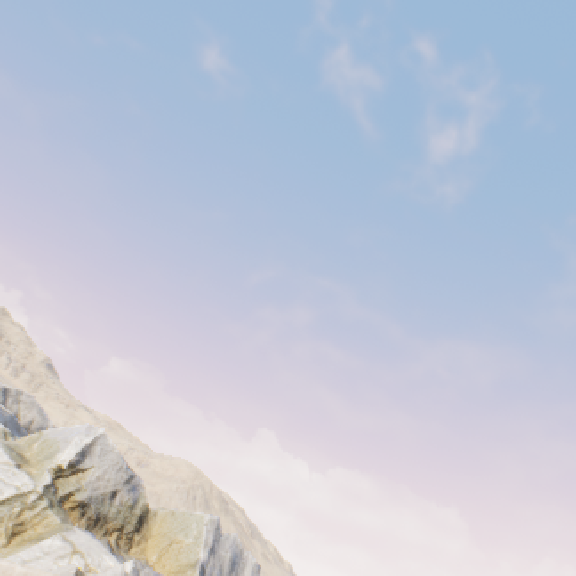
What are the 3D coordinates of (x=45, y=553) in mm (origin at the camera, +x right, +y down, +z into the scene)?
(-7811, 9084, 20320)

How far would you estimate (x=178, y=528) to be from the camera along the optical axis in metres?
26.0

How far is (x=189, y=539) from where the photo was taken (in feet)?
83.5

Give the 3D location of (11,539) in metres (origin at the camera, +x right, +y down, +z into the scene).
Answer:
(-9.43, 9.11, 21.77)

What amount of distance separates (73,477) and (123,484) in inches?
93.5

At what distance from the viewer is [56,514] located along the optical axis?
2260cm

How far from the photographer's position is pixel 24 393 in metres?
41.7

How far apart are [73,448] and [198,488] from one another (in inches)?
2193

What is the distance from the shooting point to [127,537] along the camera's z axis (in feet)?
83.2

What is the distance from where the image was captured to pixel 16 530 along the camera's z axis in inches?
863

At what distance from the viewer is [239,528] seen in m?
76.1

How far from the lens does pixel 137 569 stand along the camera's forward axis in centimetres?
1689

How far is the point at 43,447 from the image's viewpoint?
2573cm

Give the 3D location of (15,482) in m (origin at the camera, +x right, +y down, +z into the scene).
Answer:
(-9.66, 7.39, 22.81)
